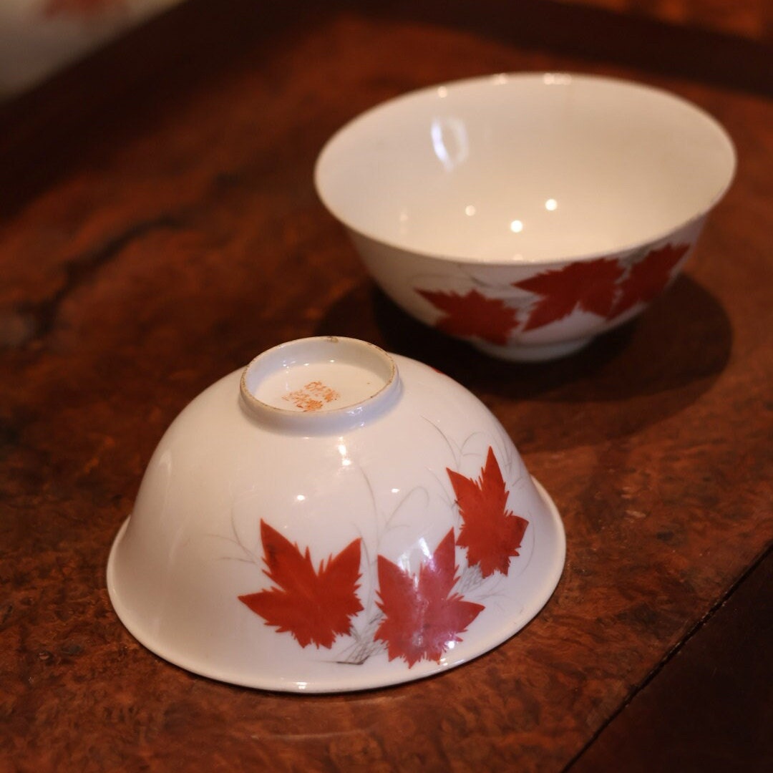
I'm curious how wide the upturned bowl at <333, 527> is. roughly 4.4in
